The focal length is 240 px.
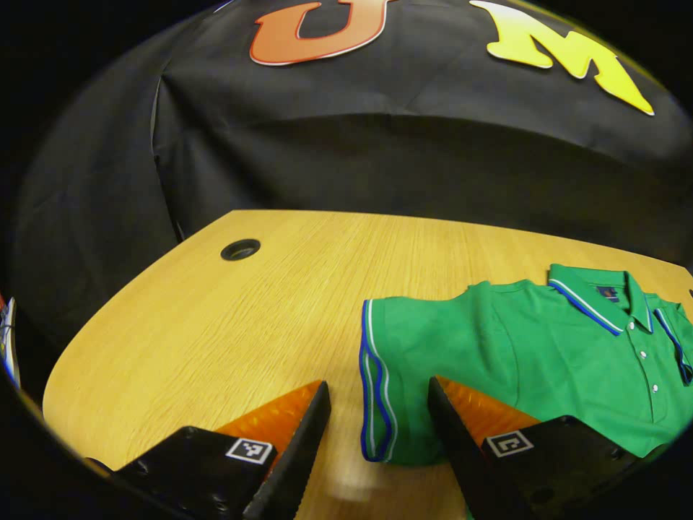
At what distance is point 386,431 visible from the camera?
0.109m

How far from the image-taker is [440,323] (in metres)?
0.175

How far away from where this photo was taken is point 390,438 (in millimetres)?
104

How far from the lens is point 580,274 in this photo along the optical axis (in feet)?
0.596

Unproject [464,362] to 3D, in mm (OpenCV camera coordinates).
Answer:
(84, 87, 140)

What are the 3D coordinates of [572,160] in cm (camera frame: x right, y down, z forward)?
(38.2, -20.9, 21.8)

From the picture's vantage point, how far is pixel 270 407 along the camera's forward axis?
0.314 ft

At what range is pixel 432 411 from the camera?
0.110 meters

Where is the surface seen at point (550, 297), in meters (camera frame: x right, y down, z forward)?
(0.212, 0.045, 0.170)

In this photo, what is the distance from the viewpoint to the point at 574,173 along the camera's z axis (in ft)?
0.764

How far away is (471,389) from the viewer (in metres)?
0.104

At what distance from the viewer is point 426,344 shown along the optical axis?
16.1 cm
